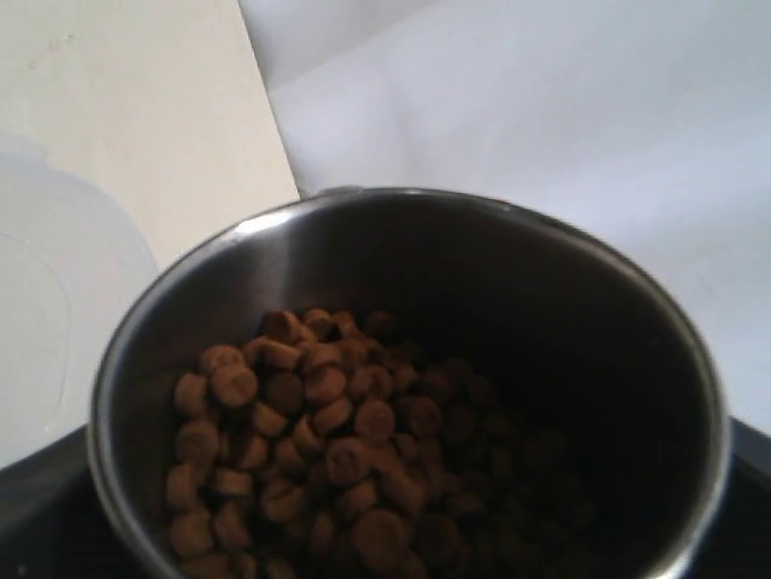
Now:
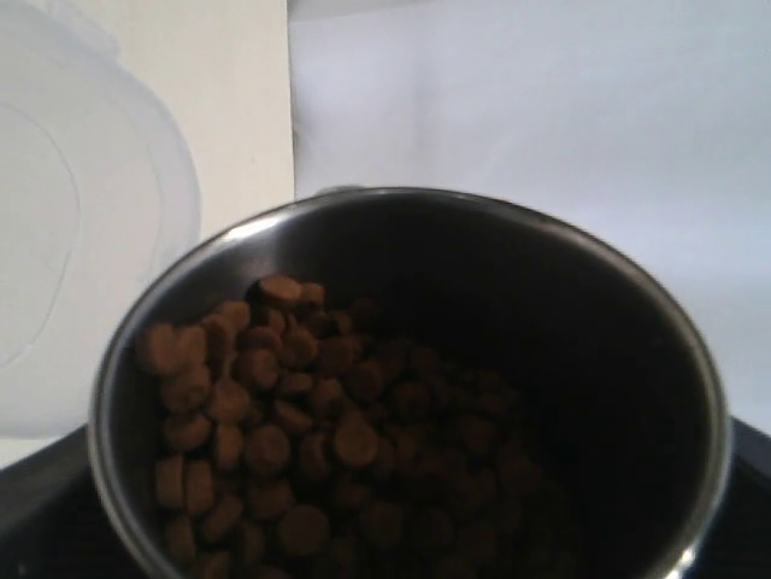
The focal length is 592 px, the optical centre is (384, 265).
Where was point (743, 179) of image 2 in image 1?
[727, 97]
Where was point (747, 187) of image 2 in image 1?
[734, 104]
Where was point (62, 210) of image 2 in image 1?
[95, 315]
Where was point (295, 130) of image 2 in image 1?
[300, 187]
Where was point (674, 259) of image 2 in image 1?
[685, 197]
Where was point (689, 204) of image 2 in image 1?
[682, 139]
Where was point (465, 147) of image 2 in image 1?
[453, 153]
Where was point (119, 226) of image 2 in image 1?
hidden
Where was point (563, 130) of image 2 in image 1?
[538, 108]
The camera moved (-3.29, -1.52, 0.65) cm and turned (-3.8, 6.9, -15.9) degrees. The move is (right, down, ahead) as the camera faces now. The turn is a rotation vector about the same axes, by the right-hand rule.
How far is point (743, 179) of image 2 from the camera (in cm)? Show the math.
Same point in image 1: (727, 97)
Lens distortion: small
Corrected for the turn = (727, 97) rotated by (3.8, -6.9, 15.9) degrees = (678, 153)
Parallax in x = 678 - 743 = -65 px
Pixels from centre = 678 - 384 = 294 px
Depth = (focal length * move right - pixels from centre * move ahead) / parallax = (592 * (-3.29) - 294 * 0.65) / (-65) = (-1947.68 - 191.1) / (-65) = -2138.78 / (-65) = 32.9 cm
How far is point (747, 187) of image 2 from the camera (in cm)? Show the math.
Same point in image 1: (734, 104)
Lens distortion: small
Corrected for the turn = (734, 104) rotated by (3.8, -6.9, 15.9) degrees = (682, 162)
Parallax in x = 682 - 747 = -65 px
Pixels from centre = 682 - 384 = 298 px
Depth = (focal length * move right - pixels from centre * move ahead) / parallax = (592 * (-3.29) - 298 * 0.65) / (-65) = (-1947.68 - 193.7) / (-65) = -2141.38 / (-65) = 32.9 cm
